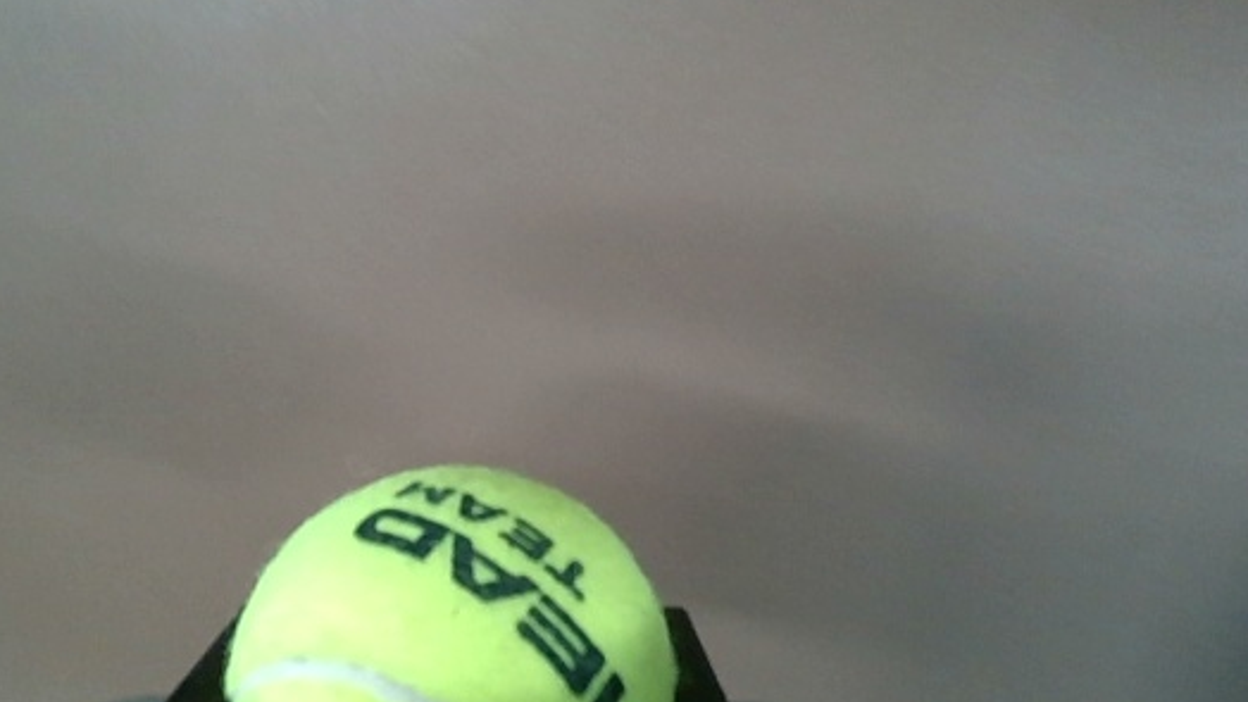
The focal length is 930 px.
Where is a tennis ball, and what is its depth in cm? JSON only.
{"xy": [448, 672], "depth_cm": 10.8}
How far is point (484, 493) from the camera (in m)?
0.130
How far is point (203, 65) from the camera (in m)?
0.274
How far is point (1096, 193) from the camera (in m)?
0.265
